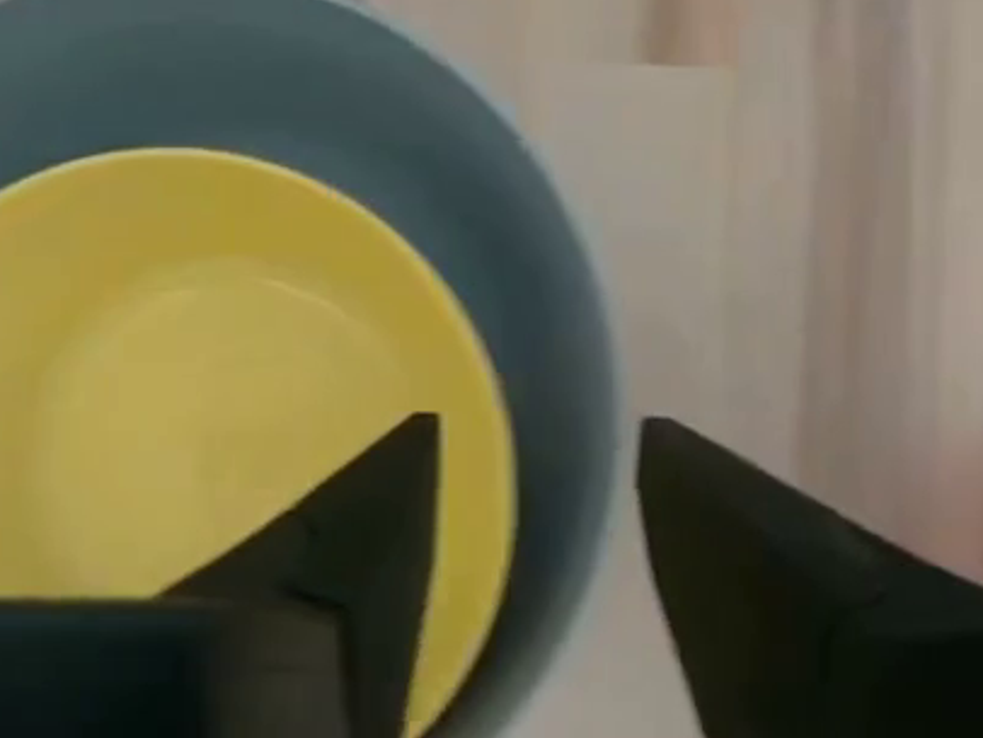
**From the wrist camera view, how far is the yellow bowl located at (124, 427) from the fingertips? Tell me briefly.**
roughly 10.5 cm

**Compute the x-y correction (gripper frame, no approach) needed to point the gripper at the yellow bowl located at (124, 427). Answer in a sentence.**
It's 8.6 cm left and 2.7 cm down in the gripper's frame.

